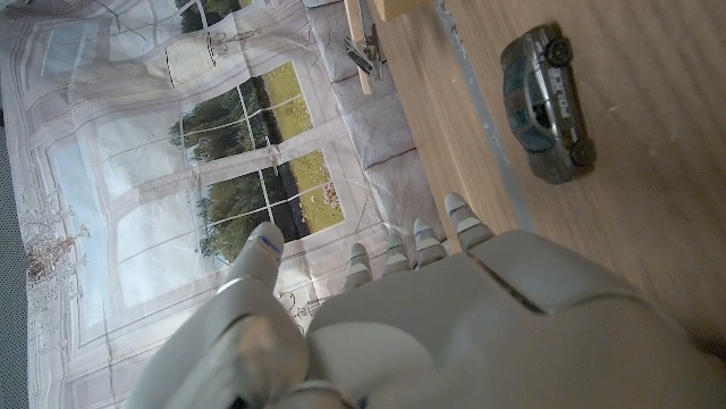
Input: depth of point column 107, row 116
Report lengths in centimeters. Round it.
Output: ~52 centimeters
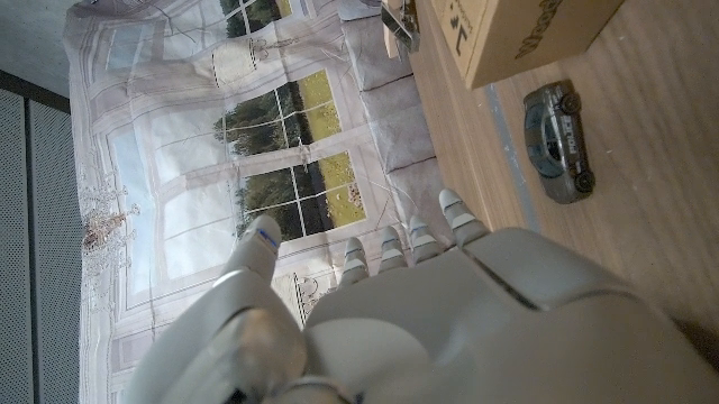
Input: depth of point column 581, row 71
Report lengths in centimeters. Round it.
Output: ~15 centimeters
